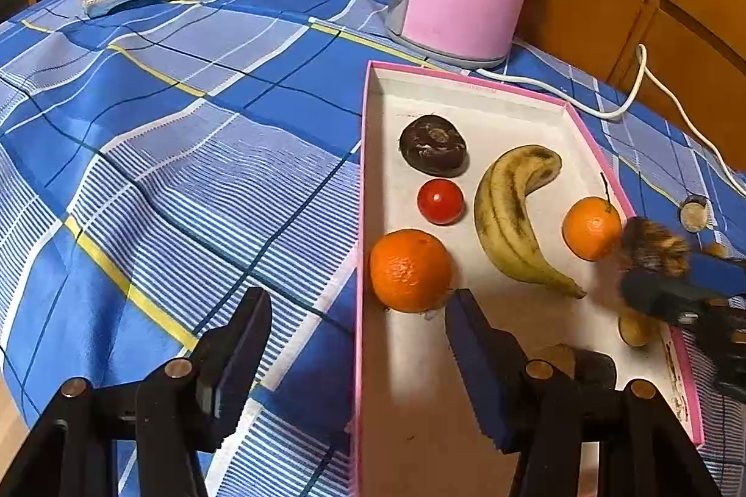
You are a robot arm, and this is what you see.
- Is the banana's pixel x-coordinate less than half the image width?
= no
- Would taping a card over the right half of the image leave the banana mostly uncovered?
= no
